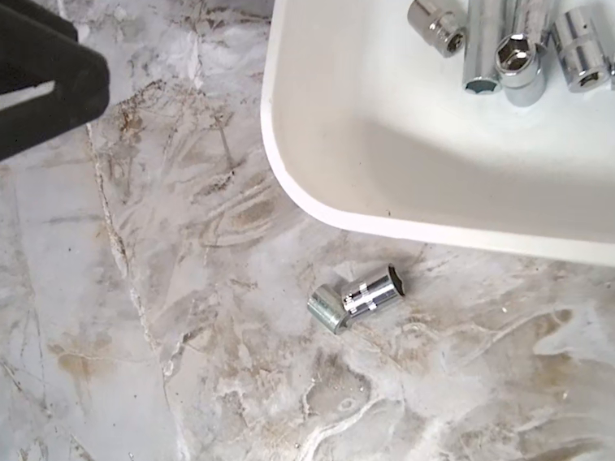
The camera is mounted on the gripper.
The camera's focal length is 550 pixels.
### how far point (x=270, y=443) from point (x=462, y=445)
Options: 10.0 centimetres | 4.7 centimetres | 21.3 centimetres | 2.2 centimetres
10.0 centimetres

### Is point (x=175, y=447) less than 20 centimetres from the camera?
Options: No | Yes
No

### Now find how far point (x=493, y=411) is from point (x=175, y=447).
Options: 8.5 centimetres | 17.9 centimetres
17.9 centimetres

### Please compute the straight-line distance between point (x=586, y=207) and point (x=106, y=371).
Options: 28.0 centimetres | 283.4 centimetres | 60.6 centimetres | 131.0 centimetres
28.0 centimetres

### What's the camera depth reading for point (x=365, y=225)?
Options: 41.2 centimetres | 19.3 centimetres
19.3 centimetres

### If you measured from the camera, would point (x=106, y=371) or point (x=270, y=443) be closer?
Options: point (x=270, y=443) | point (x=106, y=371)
point (x=270, y=443)

